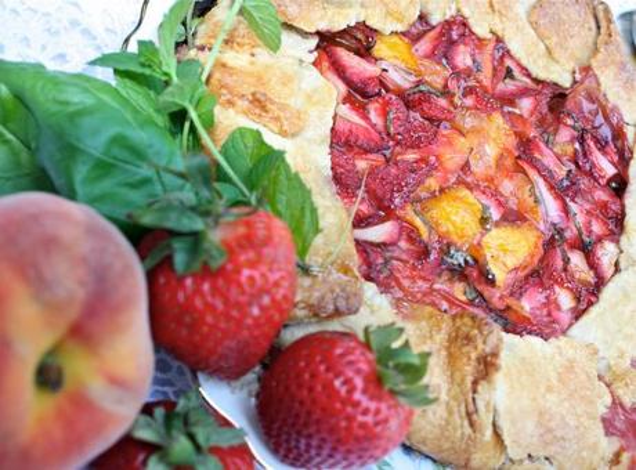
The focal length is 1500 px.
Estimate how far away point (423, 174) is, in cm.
46.4
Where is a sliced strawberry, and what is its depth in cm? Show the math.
Pixel: (550, 205)
Edges: (524, 161), (575, 243)
Apparent span = √((575 - 524)² + (243 - 161)²) = 97 px
Real span ≈ 3.2 cm
Depth = focal length × real span / apparent span = 1500 × 3.2 / 97 = 49.5 cm
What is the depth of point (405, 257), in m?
0.449
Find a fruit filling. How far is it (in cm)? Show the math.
Pixel: (476, 174)
Edges: (324, 33), (597, 296)
Apparent span = √((597 - 324)² + (296 - 33)²) = 379 px
Real span ≈ 12.1 cm
Depth = focal length × real span / apparent span = 1500 × 12.1 / 379 = 47.9 cm
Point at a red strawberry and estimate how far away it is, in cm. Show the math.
Pixel: (228, 299)
Edges: (177, 358), (288, 228)
Apparent span = √((288 - 177)² + (358 - 228)²) = 171 px
Real span ≈ 4.2 cm
Depth = focal length × real span / apparent span = 1500 × 4.2 / 171 = 36.8 cm
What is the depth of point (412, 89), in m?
0.482
